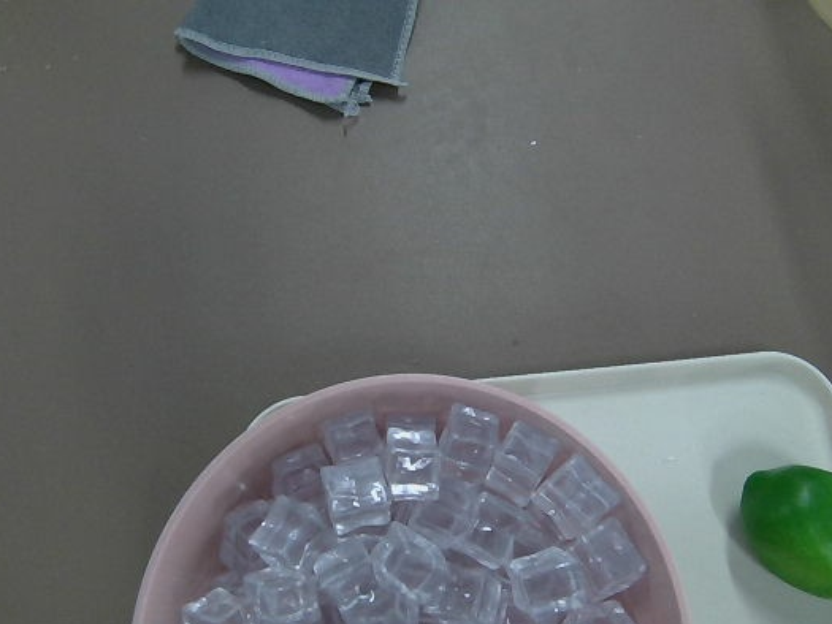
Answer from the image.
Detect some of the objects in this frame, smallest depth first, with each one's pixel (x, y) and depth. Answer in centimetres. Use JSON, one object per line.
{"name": "clear ice cube", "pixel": [610, 561], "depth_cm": 28.3}
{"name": "clear ice cube", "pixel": [574, 498], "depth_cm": 28.5}
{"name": "clear ice cube", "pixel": [358, 494], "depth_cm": 28.8}
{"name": "clear ice cube", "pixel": [550, 580], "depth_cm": 29.0}
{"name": "clear ice cube", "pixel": [525, 455], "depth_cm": 29.1}
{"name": "clear ice cube", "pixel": [411, 456], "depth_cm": 29.1}
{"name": "clear ice cube", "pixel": [403, 561], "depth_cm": 29.3}
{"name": "clear ice cube", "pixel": [292, 531], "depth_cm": 29.4}
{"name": "clear ice cube", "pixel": [468, 444], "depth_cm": 29.6}
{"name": "clear ice cube", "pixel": [490, 542], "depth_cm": 29.7}
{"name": "clear ice cube", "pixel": [346, 437], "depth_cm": 29.8}
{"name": "clear ice cube", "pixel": [236, 553], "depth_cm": 30.2}
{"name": "clear ice cube", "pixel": [297, 472], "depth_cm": 30.5}
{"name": "gray cloth", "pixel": [330, 53], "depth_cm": 43.2}

